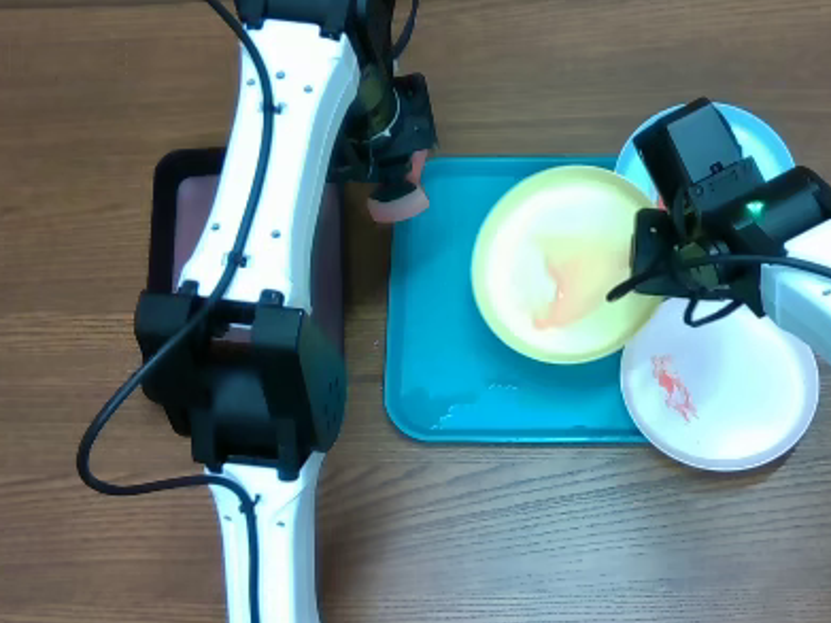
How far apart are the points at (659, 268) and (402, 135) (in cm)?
22.7
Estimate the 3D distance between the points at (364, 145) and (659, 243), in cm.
23.9
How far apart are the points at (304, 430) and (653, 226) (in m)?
0.32
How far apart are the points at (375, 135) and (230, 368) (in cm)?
23.9
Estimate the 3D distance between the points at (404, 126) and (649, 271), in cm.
22.3
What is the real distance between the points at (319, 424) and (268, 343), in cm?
7.5
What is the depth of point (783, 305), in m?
0.56
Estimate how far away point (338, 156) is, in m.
0.76
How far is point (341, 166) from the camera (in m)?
0.76
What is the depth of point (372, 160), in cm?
75.9
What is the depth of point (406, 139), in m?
0.76
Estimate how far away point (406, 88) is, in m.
0.77
